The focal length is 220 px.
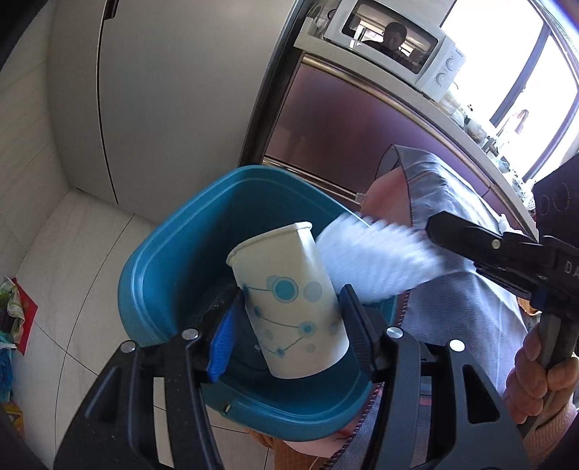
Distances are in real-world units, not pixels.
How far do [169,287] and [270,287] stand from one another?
12.6cm

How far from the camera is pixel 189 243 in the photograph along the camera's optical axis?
0.182 m

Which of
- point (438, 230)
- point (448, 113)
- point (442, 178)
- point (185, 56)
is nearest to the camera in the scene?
point (438, 230)

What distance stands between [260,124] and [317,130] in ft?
0.504

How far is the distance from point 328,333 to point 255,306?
4.0cm

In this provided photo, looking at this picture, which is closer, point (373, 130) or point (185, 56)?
point (185, 56)

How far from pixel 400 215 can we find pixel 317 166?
0.383 metres

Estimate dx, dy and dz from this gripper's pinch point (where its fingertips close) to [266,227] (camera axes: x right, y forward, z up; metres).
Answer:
(-0.027, 0.117, 0.042)

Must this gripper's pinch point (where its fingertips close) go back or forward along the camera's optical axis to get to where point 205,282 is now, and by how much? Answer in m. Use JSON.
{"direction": "forward", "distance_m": 0.138}

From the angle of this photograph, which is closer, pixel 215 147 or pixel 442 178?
pixel 442 178

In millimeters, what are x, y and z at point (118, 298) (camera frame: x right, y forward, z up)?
(-102, 98, -38)

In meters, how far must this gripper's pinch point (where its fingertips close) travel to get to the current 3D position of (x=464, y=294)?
0.138

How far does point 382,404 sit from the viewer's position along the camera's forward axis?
0.045 m

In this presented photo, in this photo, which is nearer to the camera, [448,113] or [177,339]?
[177,339]

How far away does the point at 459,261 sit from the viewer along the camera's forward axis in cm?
15.8

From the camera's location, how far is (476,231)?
3.31 inches

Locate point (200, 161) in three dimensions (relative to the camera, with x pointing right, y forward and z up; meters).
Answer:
(-0.245, 0.539, 0.196)

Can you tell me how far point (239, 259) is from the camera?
0.109 meters

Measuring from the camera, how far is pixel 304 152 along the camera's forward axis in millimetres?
586

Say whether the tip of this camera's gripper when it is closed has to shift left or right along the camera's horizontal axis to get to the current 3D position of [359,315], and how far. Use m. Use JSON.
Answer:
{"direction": "right", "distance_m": 0.030}

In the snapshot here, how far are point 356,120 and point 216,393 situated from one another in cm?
57.7

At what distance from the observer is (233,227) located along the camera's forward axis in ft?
0.783

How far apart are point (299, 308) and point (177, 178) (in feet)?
2.073

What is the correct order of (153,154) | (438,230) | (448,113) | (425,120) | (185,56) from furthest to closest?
1. (448,113)
2. (153,154)
3. (425,120)
4. (185,56)
5. (438,230)

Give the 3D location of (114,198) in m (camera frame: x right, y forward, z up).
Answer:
(-0.728, 0.692, 0.148)

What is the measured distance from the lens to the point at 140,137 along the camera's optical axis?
0.482 m

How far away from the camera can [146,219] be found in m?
0.809
